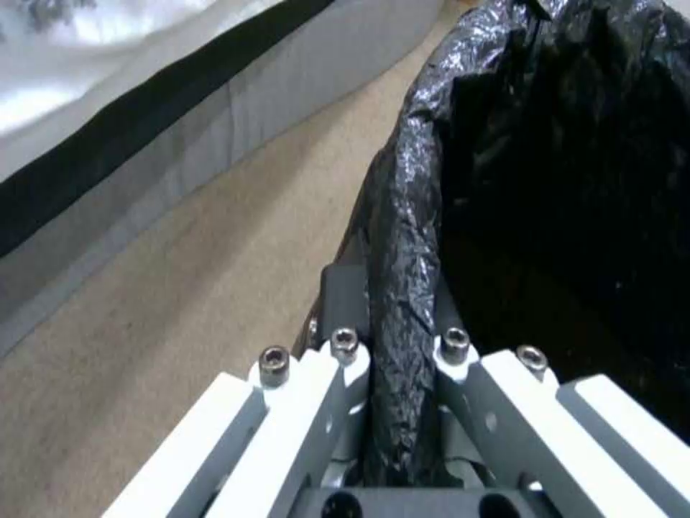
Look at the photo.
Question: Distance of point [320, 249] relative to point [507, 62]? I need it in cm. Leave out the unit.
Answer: 48.7

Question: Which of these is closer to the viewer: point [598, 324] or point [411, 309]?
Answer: point [411, 309]

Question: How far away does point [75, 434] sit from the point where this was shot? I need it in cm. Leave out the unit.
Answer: 42.1

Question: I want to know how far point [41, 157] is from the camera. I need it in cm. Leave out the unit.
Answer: 28.7

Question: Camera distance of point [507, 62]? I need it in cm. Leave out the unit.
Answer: 15.5

